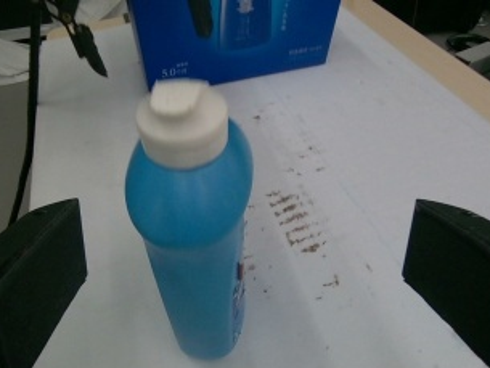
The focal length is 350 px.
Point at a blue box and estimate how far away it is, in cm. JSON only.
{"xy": [236, 37], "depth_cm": 41.9}
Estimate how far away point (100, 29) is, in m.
0.58
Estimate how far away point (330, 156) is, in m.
0.37
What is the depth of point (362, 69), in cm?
46.9
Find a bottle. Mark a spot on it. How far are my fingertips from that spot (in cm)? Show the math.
Where the fingertips would meet: at (239, 212), depth ≈ 11.2 cm
Bottle: at (193, 233), depth ≈ 13.2 cm
Ahead = object depth - fingertip depth = 13.2 - 11.2 = 2.0 cm
Right of the fingertips ≈ -1.6 cm
Down from the fingertips ≈ 0.9 cm
Total distance = √(ahead² + right² + down²) = √(2.0² + (-1.6)² + 0.9²) = 2.7 cm
